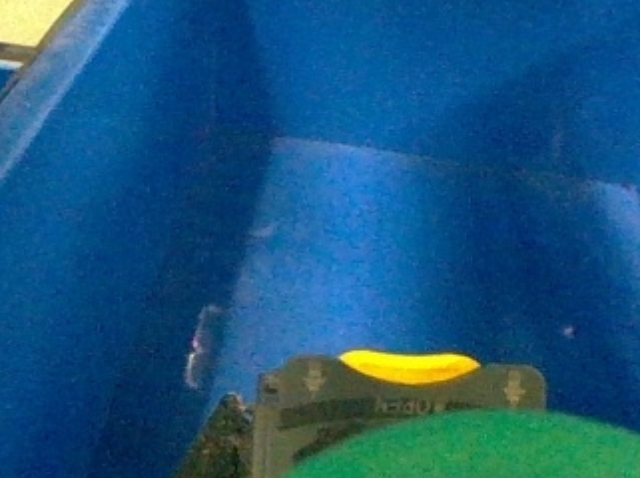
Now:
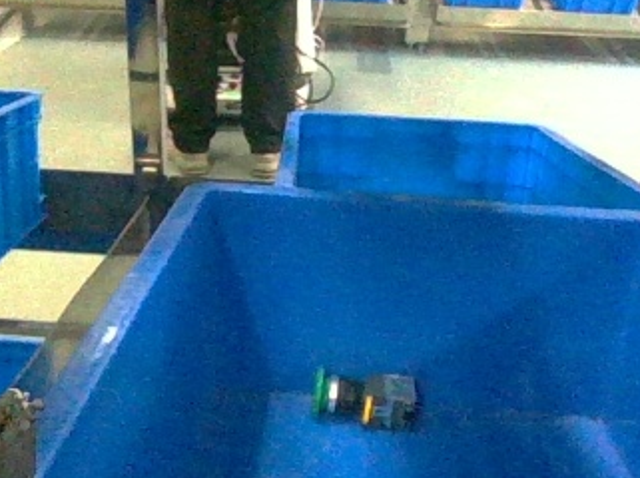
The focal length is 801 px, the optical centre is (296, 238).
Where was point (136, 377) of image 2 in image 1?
[109, 104]
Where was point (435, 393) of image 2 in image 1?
[456, 146]
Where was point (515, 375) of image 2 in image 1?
[547, 133]
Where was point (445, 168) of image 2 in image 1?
out of view
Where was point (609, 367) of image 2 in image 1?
out of view
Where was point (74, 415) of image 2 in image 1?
[19, 143]
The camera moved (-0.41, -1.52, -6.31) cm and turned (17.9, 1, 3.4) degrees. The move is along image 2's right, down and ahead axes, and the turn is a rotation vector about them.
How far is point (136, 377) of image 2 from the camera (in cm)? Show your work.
Same point in image 1: (109, 104)
Lens distortion: small
With the camera's turn undone = (109, 104) rotated by (-17.9, -1, -3.4) degrees = (94, 368)
Shift in x = 94 − 136 = -42 px
Pixels from centre = 94 − 296 = -202 px
Depth = (focal length × move right − pixels from centre × move ahead) ÷ shift = (801 × (-0.41) − (-202) × (-6.31)) ÷ (-42) = (-328.41 − 1274.62) ÷ (-42) = -1603.03 ÷ (-42) = 38.2 cm
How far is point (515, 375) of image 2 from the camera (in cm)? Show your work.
Same point in image 1: (547, 133)
Lens distortion: small
With the camera's turn undone = (547, 133) rotated by (-17.9, -1, -3.4) degrees = (534, 371)
Shift in x = 534 − 515 = 19 px
Pixels from centre = 534 − 296 = 238 px
Depth = (focal length × move right − pixels from centre × move ahead) ÷ shift = (801 × (-0.41) − 238 × (-6.31)) ÷ 19 = (-328.41 − (-1501.78)) ÷ 19 = 1173.37 ÷ 19 = 61.8 cm
